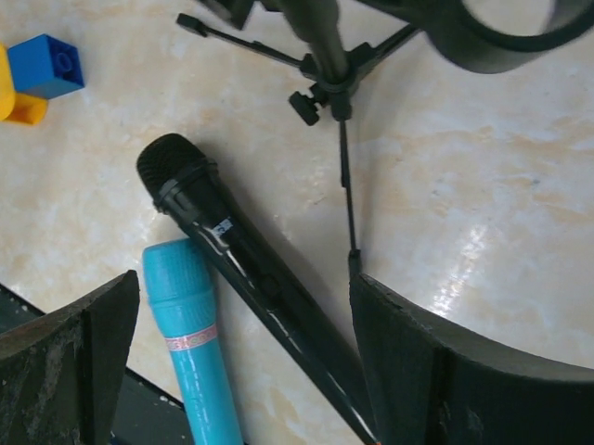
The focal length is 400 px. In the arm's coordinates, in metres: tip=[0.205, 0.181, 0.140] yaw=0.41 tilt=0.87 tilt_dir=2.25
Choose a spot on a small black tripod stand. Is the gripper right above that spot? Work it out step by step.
Small black tripod stand: at (334, 67)
Spot straight below the gripper: (305, 247)
Error right in the picture ~ 0.026 m
Error up in the picture ~ 0.095 m
Picture right, in the arm's axes = (cos(yaw), sin(yaw)) = (cos(0.41), sin(0.41)) = (0.917, 0.399)
Picture up, in the arm's axes = (-sin(yaw), cos(yaw)) = (-0.399, 0.917)
Move = error right * picture right + error up * picture up = 0.026 * (0.917, 0.399) + 0.095 * (-0.399, 0.917) = (-0.014, 0.097) m
Goal = tip + move = (0.205, 0.181) + (-0.014, 0.097) = (0.191, 0.278) m
Distance to move = sqrt((-0.014)**2 + 0.097**2) = 0.098 m
Lined up (within 0.02 m)? 0.098 >= 0.02, so no
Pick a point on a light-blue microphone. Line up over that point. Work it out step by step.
Light-blue microphone: at (179, 286)
Spot straight below the gripper: (305, 247)
Error right in the picture ~ -0.074 m
Error up in the picture ~ -0.025 m
Picture right, in the arm's axes = (cos(yaw), sin(yaw)) = (cos(0.41), sin(0.41)) = (0.917, 0.399)
Picture up, in the arm's axes = (-sin(yaw), cos(yaw)) = (-0.399, 0.917)
Move = error right * picture right + error up * picture up = -0.074 * (0.917, 0.399) + (-0.025) * (-0.399, 0.917) = (-0.058, -0.052) m
Goal = tip + move = (0.205, 0.181) + (-0.058, -0.052) = (0.147, 0.129) m
Distance to move = sqrt((-0.058)**2 + (-0.052)**2) = 0.078 m
Lined up to begin with (within 0.02 m)? 0.078 >= 0.02, so no
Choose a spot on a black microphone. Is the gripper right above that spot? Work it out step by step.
Black microphone: at (179, 173)
Spot straight below the gripper: (305, 247)
Error right in the picture ~ -0.069 m
Error up in the picture ~ 0.047 m
Picture right, in the arm's axes = (cos(yaw), sin(yaw)) = (cos(0.41), sin(0.41)) = (0.917, 0.399)
Picture up, in the arm's axes = (-sin(yaw), cos(yaw)) = (-0.399, 0.917)
Move = error right * picture right + error up * picture up = -0.069 * (0.917, 0.399) + 0.047 * (-0.399, 0.917) = (-0.082, 0.016) m
Goal = tip + move = (0.205, 0.181) + (-0.082, 0.016) = (0.123, 0.197) m
Distance to move = sqrt((-0.082)**2 + 0.016**2) = 0.084 m
Lined up (within 0.02 m)? 0.084 >= 0.02, so no
